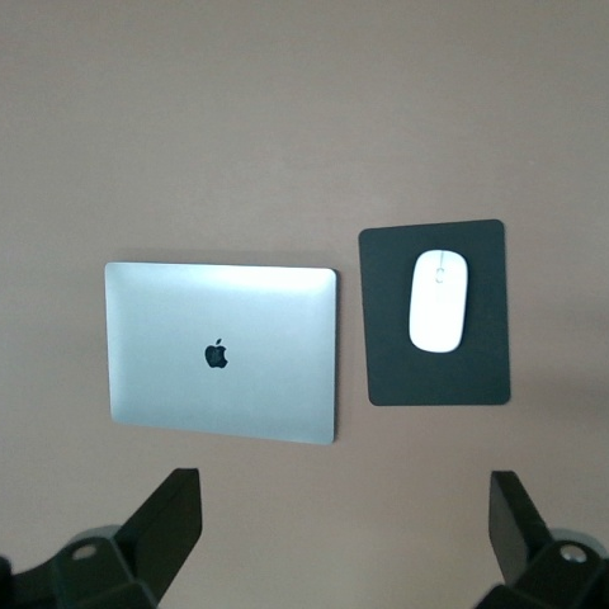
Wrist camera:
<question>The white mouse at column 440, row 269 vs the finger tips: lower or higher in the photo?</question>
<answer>The white mouse at column 440, row 269 is higher in the photo.</answer>
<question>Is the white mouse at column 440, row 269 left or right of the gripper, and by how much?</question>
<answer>That's 3.1 inches right.</answer>
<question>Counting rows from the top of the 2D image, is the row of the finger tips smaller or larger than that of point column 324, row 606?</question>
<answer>The row number is smaller for the finger tips.</answer>
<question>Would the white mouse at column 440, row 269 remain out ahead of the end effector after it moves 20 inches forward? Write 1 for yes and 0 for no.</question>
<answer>0</answer>
